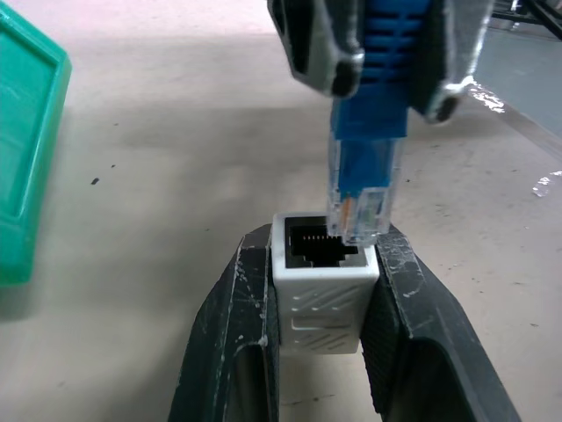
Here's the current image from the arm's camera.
* **distance camera to pixel (13,71):** 12.8 centimeters
* **farther item, pixel (49,130) vs pixel (94,127):** Pixel (94,127)
* **proximity winner pixel (59,189) vs pixel (280,381):** Pixel (280,381)
* **estimated depth of pixel (528,120):** 21.5 centimeters
* **measured distance pixel (13,71) to pixel (59,189):** 4.6 centimeters
